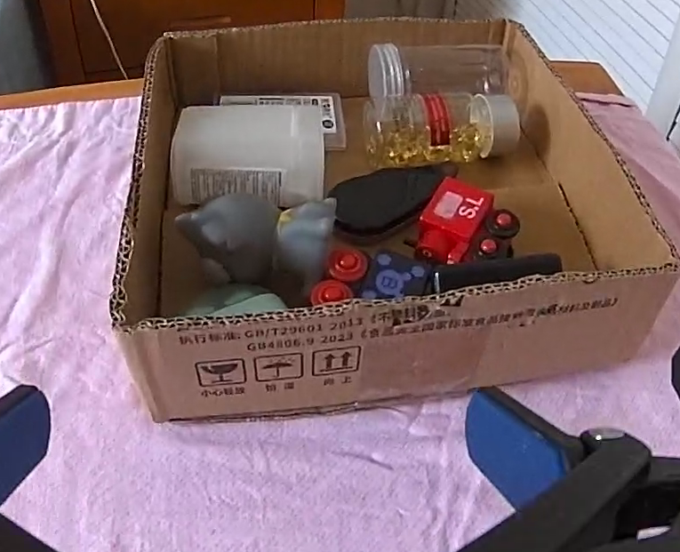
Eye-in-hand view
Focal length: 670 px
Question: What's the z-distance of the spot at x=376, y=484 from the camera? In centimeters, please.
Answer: 28.7

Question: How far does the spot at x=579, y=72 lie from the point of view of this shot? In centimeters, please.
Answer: 53.0

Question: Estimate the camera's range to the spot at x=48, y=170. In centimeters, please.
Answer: 41.1

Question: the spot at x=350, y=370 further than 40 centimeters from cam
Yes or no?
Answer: No

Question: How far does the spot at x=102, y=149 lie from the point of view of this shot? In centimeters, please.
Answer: 42.7

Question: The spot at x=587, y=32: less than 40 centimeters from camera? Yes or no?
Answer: No

